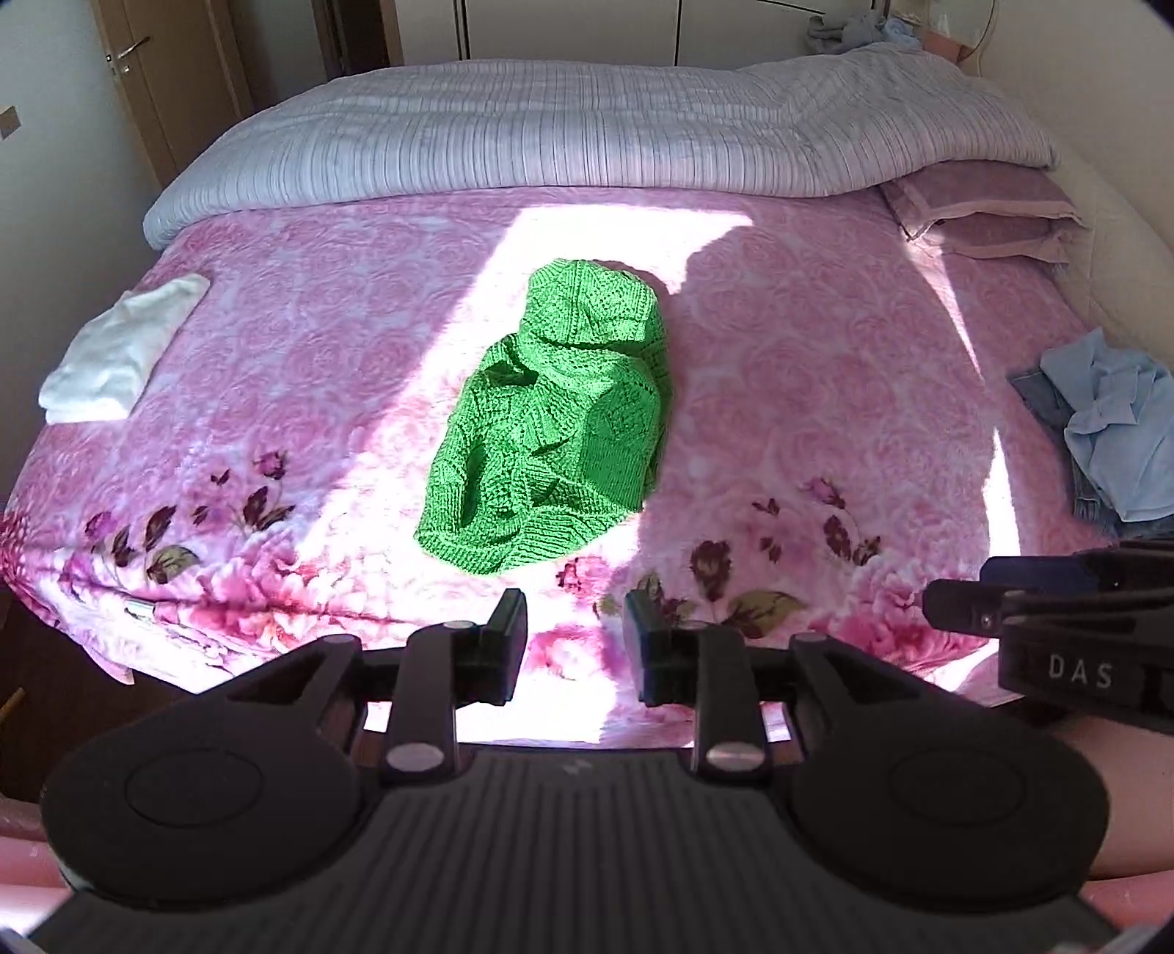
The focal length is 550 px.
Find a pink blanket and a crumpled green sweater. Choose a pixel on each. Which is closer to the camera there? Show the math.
Pink blanket: at (808, 382), depth ≈ 61.5 cm
Crumpled green sweater: at (558, 419), depth ≈ 51.6 cm
Comparison: 51.6 < 61.5
Closer: crumpled green sweater
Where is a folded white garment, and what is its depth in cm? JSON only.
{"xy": [122, 349], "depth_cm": 57.3}
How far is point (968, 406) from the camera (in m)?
0.601
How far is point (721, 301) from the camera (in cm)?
70.0
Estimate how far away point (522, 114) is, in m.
0.829
